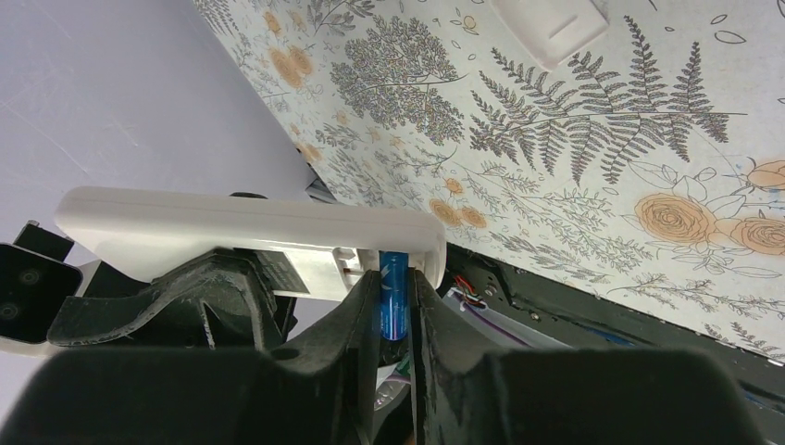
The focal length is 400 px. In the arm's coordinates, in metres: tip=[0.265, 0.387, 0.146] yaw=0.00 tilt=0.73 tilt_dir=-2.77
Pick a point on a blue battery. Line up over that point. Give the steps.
Blue battery: pixel (393, 260)
Going straight down, the gripper lands at: (578, 66)
Error right in the picture ≈ 0.001 m
Error up in the picture ≈ 0.020 m, ignoring height (the point only appears below the landing spot because of the viewpoint)
Picture right, in the arm's axes = (cos(yaw), sin(yaw)) = (cos(0.00), sin(0.00)) = (1.000, 0.000)
Picture up, in the arm's axes = (-sin(yaw), cos(yaw)) = (0.000, 1.000)
Move = error right × picture right + error up × picture up = 0.001 × (1.000, 0.000) + 0.020 × (0.000, 1.000) = (0.001, 0.020) m
Target = tip + move = (0.265, 0.387) + (0.001, 0.020) = (0.266, 0.407) m
Distance to move = √(0.001² + 0.020²) = 0.02002 m
Lined up already (within 0.02 m)? 0.02002 ≥ 0.02, so no
